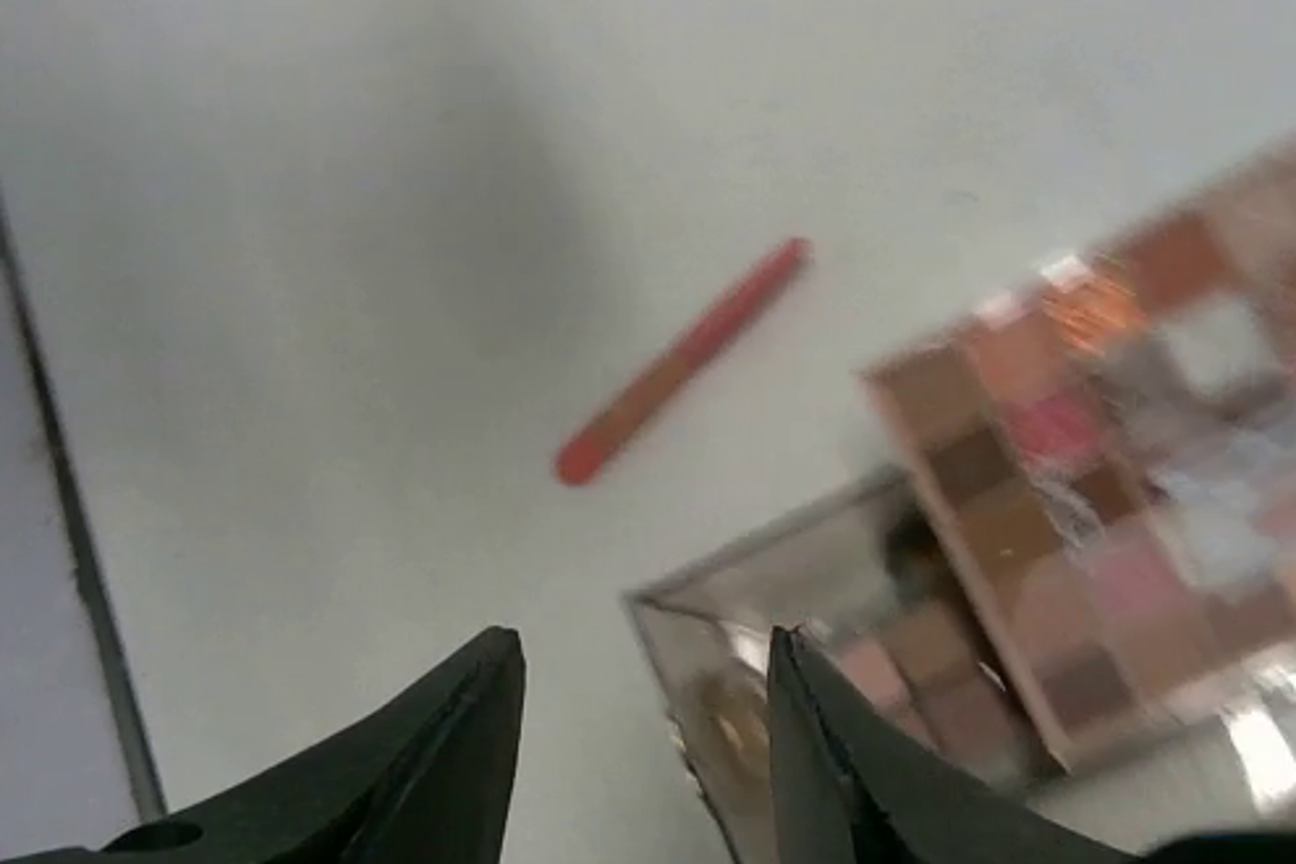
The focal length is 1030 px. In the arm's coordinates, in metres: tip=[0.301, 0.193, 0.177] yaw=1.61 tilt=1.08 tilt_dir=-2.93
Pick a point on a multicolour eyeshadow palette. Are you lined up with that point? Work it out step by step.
Multicolour eyeshadow palette: pixel (1176, 475)
Spot straight below the gripper: (830, 687)
Offset right in the picture ≈ 0.088 m
Offset up in the picture ≈ 0.045 m
Picture right, in the arm's axes = (cos(yaw), sin(yaw)) = (cos(1.61), sin(1.61)) = (-0.039, 0.999)
Picture up, in the arm's axes = (-sin(yaw), cos(yaw)) = (-0.999, -0.039)
Move = offset right × picture right + offset up × picture up = 0.088 × (-0.039, 0.999) + 0.045 × (-0.999, -0.039) = (-0.048, 0.086) m
Target = tip + move = (0.301, 0.193) + (-0.048, 0.086) = (0.253, 0.279) m
Length of the move = √((-0.048)² + 0.086²) = 0.098 m
Lined up (within 0.02 m)? 0.098 ≥ 0.02, so no
